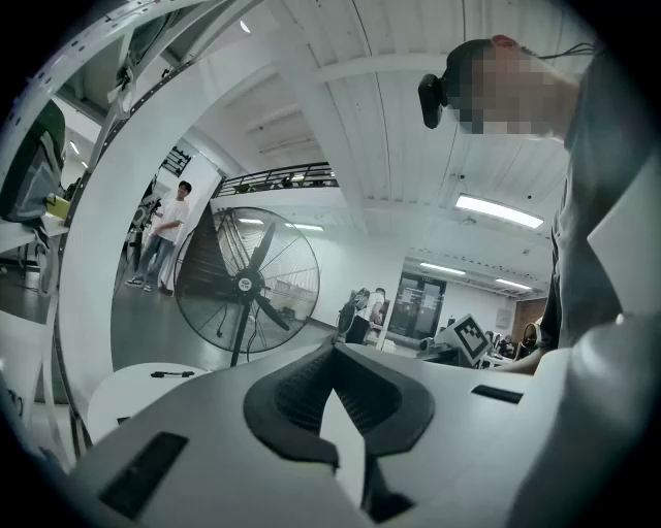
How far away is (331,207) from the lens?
3461 mm

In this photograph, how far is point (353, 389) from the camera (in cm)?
7.6

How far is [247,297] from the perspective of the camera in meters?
0.766

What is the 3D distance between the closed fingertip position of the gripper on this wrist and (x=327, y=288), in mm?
3739

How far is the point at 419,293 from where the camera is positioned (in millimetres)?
4569

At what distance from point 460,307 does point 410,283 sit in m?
1.914

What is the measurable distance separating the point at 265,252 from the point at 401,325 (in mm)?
4831

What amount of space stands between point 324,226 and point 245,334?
3.927 meters

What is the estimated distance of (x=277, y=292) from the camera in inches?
31.29

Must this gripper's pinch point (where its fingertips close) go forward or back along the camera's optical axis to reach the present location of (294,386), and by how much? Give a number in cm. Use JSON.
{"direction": "back", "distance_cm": 4.6}

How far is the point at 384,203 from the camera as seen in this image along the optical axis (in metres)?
2.856

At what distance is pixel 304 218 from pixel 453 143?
12.545 feet

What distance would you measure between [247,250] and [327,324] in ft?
10.566

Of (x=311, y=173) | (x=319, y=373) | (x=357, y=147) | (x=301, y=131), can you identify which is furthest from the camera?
(x=311, y=173)

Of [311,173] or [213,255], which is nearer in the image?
[213,255]

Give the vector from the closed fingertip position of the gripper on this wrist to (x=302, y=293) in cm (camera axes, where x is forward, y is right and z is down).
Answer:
(72.8, -16.4, 11.4)

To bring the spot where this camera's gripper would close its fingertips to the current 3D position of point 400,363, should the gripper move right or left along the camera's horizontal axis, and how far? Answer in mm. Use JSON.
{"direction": "right", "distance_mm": 30}

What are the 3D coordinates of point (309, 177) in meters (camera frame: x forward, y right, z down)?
(3.926, -0.576, -2.352)

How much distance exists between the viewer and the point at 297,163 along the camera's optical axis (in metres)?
4.181

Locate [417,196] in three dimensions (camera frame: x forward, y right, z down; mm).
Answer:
(2424, 1555, -1192)

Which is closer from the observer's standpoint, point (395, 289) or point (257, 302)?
point (257, 302)

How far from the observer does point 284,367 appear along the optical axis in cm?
6.9

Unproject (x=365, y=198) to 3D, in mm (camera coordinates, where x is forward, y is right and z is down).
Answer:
(2980, 707, -1321)

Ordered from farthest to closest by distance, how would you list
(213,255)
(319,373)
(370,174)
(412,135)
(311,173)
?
(311,173) → (370,174) → (412,135) → (213,255) → (319,373)

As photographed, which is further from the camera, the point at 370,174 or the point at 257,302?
the point at 370,174

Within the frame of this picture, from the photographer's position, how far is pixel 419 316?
14.309ft

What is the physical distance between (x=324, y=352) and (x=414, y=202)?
126.21 inches
